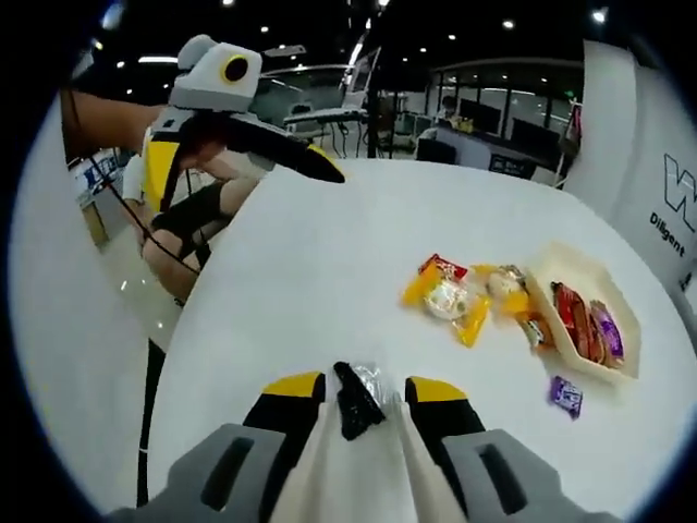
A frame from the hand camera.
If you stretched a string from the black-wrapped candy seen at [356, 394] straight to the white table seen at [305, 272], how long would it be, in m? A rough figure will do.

~0.13 m

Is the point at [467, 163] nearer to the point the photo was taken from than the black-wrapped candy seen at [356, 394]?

no

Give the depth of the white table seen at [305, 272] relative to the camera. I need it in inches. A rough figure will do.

~9 in

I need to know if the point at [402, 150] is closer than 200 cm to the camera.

no

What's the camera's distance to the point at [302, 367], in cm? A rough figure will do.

~15 cm

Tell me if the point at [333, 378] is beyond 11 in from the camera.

no

